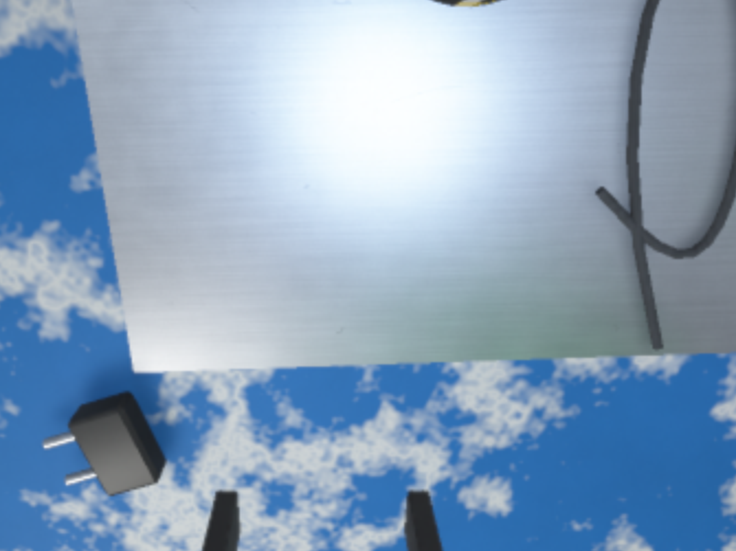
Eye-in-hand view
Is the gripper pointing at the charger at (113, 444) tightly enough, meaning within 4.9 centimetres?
no

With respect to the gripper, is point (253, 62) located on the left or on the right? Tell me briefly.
Relative to my fingers, point (253, 62) is on my left.

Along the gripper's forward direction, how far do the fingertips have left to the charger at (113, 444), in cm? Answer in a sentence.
Moving straight along its axis, the tool tip reaches the level of the charger at (113, 444) after 9 centimetres.

